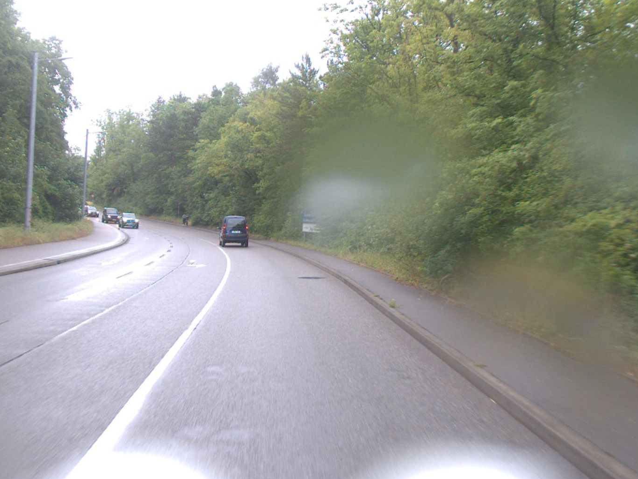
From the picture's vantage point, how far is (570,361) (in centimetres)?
803

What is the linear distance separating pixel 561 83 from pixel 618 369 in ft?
35.2

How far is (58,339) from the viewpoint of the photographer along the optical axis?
972 cm

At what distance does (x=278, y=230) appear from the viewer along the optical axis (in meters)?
55.0

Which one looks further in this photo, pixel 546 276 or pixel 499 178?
pixel 499 178

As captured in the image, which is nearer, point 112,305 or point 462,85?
point 112,305

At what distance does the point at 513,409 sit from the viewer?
6387 mm

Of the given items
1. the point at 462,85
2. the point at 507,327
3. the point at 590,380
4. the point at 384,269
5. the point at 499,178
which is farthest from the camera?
the point at 384,269

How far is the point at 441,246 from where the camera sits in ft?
54.1

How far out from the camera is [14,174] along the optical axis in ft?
130

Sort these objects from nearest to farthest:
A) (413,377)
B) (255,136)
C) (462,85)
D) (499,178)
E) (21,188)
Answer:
(413,377) < (499,178) < (462,85) < (21,188) < (255,136)

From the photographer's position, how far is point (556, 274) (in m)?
11.4

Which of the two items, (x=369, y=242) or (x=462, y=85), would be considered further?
(x=369, y=242)

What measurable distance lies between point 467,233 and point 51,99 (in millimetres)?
52774

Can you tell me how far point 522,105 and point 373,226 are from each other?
15.6m

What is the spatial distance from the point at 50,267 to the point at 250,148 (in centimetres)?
4020

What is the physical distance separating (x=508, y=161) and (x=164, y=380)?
30.8ft

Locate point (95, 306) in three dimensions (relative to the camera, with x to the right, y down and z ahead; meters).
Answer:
(-4.01, 1.16, 13.46)

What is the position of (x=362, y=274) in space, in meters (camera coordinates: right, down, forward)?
(1.20, 0.93, 21.31)

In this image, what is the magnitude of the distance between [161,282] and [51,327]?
878 centimetres

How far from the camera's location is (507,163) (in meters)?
14.6

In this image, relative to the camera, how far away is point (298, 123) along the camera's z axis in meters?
51.0

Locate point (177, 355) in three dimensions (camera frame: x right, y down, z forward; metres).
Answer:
(-1.66, 1.29, 8.77)
